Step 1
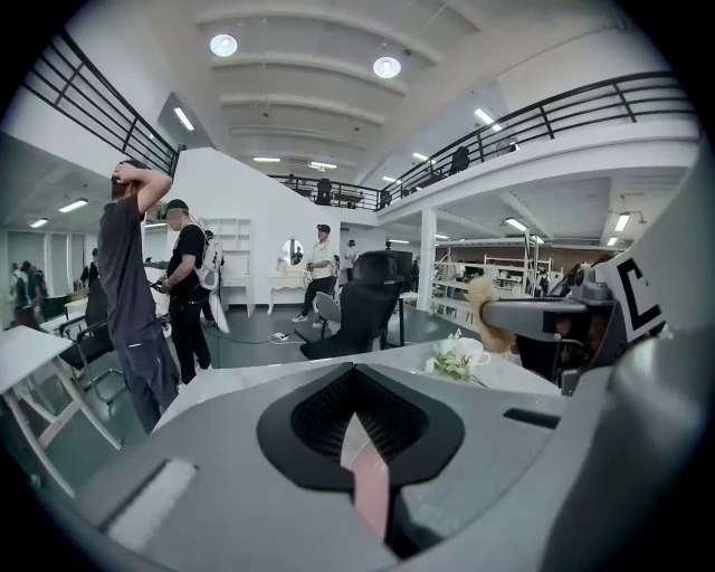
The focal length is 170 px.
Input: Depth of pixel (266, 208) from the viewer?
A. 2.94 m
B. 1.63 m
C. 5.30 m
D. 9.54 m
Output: A
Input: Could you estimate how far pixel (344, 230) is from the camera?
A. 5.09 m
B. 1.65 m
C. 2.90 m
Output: A
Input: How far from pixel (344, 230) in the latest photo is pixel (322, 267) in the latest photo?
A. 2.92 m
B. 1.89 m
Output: A
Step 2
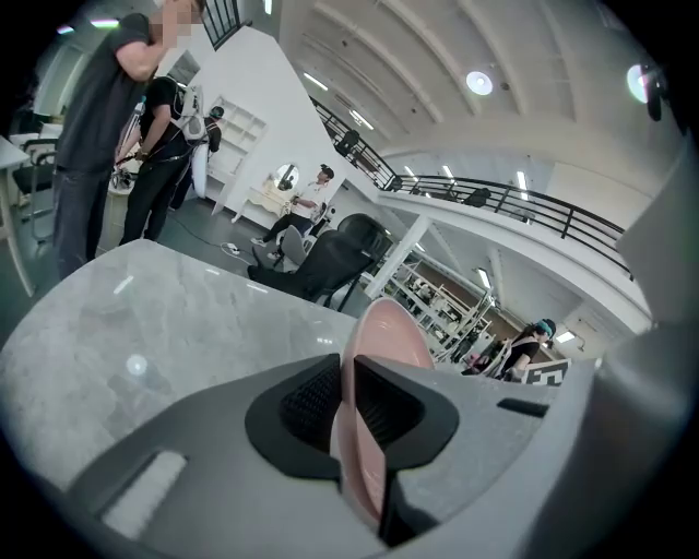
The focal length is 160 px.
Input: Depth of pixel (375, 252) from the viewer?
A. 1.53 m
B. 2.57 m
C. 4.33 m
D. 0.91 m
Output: D
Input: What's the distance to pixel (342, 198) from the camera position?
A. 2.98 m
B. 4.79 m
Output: B
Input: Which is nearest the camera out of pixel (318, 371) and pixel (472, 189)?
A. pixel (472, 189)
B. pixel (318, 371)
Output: B
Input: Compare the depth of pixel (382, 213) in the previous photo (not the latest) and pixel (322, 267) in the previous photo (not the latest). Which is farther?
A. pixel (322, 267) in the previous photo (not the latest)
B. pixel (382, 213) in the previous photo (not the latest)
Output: B
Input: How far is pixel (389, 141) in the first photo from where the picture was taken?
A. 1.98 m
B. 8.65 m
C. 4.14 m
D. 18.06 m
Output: C
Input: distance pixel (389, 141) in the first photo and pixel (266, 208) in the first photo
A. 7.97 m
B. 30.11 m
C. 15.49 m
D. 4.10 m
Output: D
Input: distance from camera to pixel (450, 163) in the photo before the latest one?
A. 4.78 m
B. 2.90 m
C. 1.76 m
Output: B
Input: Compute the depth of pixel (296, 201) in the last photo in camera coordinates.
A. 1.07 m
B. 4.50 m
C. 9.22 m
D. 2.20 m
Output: D
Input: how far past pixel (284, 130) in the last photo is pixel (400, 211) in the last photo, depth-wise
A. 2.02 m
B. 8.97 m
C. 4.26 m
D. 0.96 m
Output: A
